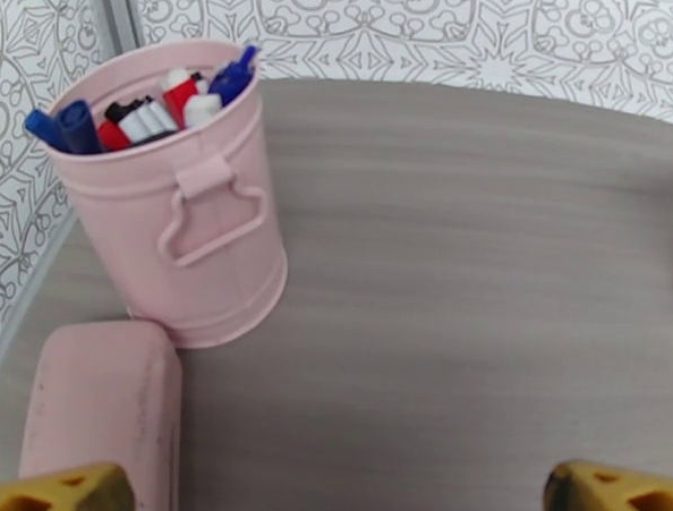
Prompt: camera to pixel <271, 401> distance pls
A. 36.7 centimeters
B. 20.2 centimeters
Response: B

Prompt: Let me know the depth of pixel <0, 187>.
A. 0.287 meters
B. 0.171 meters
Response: A

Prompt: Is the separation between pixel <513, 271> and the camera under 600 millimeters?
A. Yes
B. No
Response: A

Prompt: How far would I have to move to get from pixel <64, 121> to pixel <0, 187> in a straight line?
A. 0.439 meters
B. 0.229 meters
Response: B

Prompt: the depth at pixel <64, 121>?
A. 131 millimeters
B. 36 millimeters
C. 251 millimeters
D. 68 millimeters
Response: A

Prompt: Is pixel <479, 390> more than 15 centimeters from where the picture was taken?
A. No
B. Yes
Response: B

